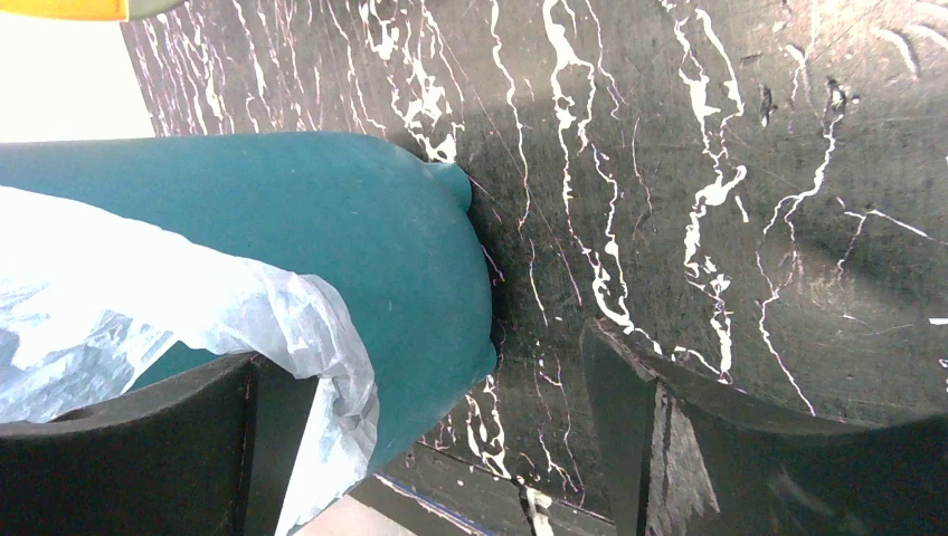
Relative to the end effector, the trash bag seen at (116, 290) falls on the left.
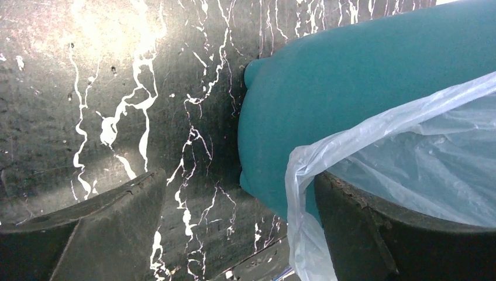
Relative to the end effector, the trash bag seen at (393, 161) falls on the right.
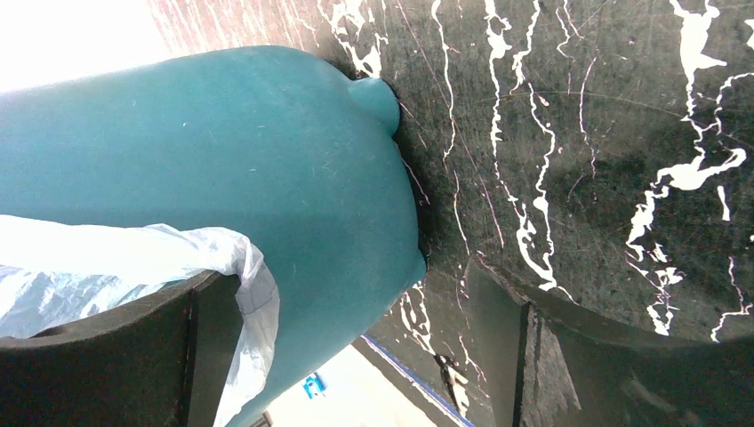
Relative to the end effector, the trash bag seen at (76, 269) falls on the left.
